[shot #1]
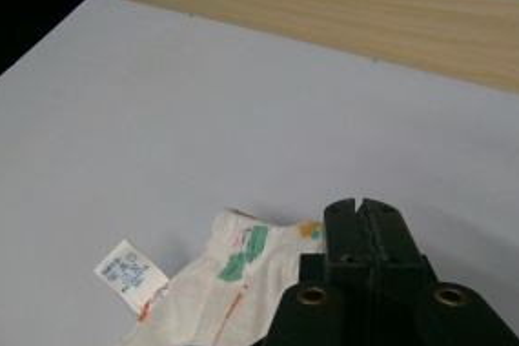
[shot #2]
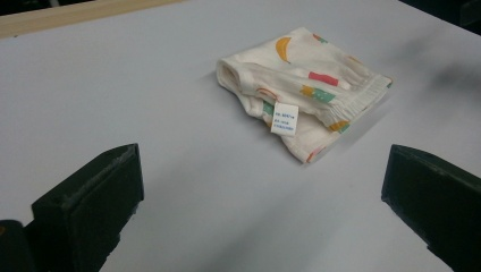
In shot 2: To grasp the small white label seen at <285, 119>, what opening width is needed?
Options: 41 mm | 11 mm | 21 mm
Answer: 21 mm
